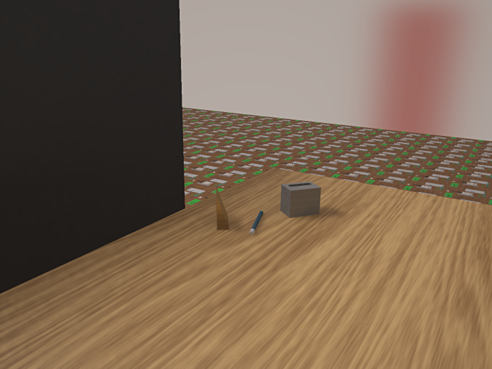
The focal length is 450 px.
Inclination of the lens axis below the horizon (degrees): 18
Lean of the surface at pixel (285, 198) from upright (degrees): 0
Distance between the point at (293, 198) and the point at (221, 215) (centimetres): 14.5
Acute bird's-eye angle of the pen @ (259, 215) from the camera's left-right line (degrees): 78
